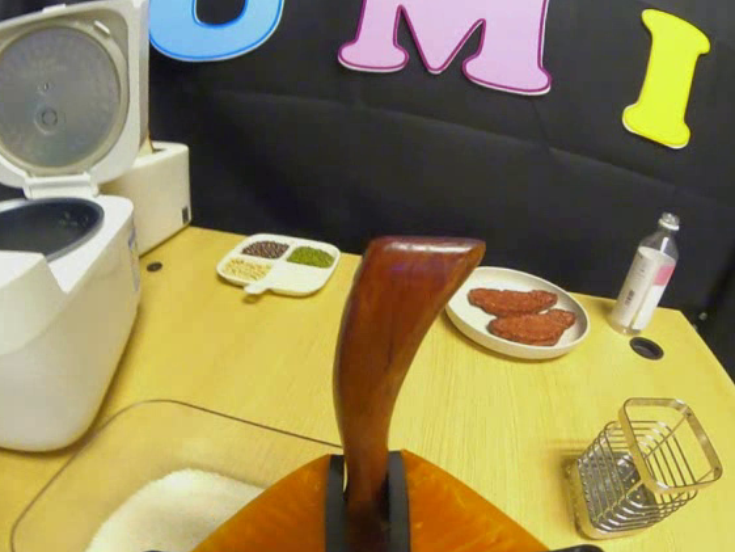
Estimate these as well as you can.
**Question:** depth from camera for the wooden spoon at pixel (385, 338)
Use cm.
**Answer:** The camera is 9.1 centimetres from the wooden spoon at pixel (385, 338).

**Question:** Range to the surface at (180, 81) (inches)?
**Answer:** 25.2 inches or so.

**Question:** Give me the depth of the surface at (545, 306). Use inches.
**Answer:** 21.7 inches from the camera.

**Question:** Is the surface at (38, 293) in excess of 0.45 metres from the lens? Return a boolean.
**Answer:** false

